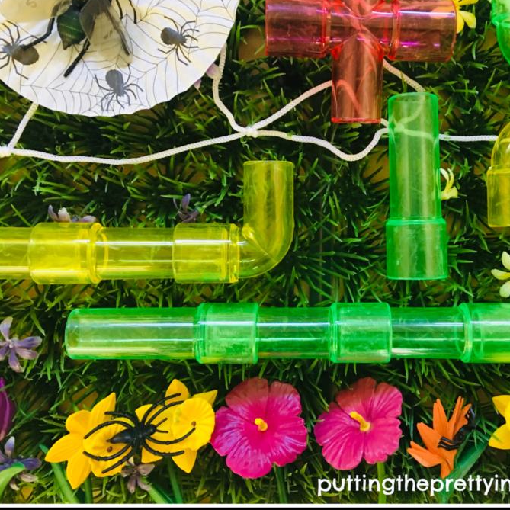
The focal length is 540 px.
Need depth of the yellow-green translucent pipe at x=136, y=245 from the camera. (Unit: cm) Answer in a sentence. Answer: From the viewpoint of this photo, the yellow-green translucent pipe at x=136, y=245 is 38.6 cm away.
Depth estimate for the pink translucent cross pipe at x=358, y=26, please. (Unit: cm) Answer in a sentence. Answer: The pink translucent cross pipe at x=358, y=26 has a depth from the camera of 38.1 cm.
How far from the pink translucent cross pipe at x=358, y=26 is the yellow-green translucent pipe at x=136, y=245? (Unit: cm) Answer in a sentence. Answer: The real-world distance between the yellow-green translucent pipe at x=136, y=245 and the pink translucent cross pipe at x=358, y=26 is approximately 22.2 cm.
